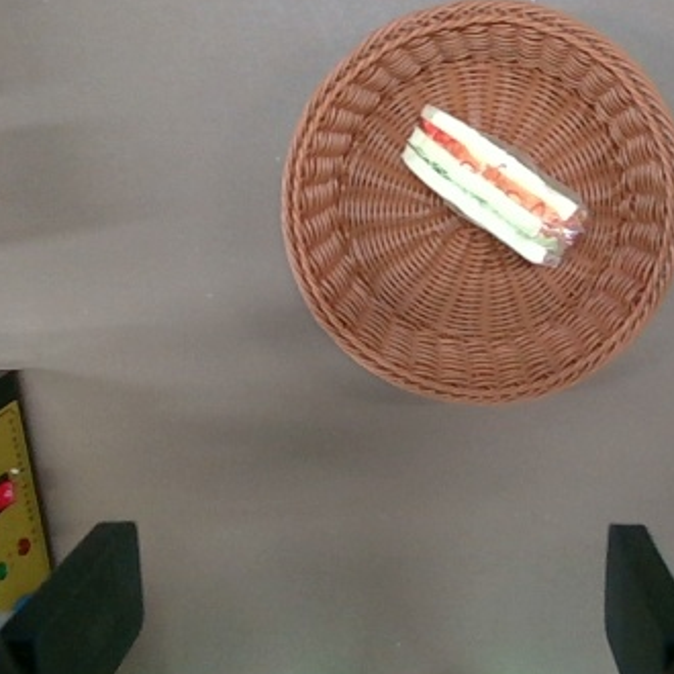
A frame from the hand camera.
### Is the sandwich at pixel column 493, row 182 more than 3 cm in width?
yes

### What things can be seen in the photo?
A wrapped sandwich in a round brown wicker basket, a grey surface, part of a yellow board with coloured parts, and two dark gripper fingers.

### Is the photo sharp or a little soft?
A little soft

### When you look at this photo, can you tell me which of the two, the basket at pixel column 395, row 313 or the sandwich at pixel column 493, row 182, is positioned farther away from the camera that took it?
basket

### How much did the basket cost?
The photo doesn't show the basket's price, so I can't tell.

